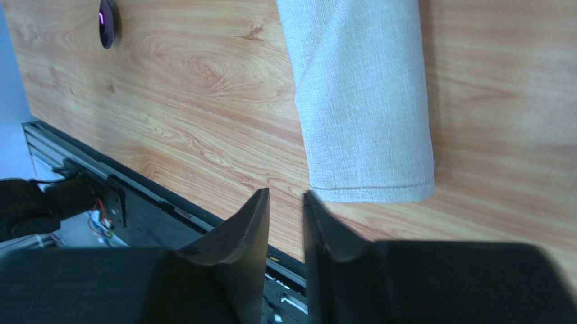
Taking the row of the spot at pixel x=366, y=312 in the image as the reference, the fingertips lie above it.
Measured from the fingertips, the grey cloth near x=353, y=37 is 10.4 cm away.
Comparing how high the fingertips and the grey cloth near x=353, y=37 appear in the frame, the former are lower.
